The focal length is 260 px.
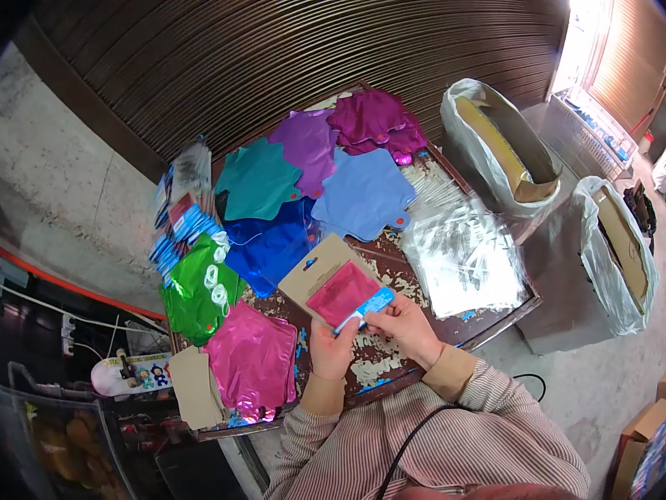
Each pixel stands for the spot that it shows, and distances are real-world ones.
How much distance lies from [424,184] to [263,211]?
0.394 m

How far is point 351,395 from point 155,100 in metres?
0.942

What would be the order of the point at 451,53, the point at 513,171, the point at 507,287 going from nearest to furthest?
the point at 507,287, the point at 513,171, the point at 451,53

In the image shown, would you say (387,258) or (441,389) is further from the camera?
(387,258)

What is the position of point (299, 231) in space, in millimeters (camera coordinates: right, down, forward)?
(-76, -41, 582)

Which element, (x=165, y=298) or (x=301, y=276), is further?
(x=165, y=298)

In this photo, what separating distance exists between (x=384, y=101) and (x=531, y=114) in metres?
1.614

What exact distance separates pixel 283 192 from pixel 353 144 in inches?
8.77

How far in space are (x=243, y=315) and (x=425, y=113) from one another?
3.750 ft

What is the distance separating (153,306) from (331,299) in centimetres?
93.5

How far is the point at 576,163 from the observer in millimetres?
991

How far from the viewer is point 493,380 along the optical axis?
0.990 ft

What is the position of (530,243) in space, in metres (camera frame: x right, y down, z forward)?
(0.656, -0.023, 0.669)

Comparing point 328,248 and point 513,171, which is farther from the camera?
point 513,171

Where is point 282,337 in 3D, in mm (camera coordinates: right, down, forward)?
(-106, 179, 501)

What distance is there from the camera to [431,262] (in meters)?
0.477

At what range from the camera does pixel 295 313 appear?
52.9 cm

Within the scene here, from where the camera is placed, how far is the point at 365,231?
53.5 centimetres

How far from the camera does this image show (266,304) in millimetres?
550

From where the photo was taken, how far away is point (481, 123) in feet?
2.184

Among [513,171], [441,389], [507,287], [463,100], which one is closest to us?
[441,389]

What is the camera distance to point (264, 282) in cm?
57.0

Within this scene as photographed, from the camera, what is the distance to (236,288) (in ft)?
1.930
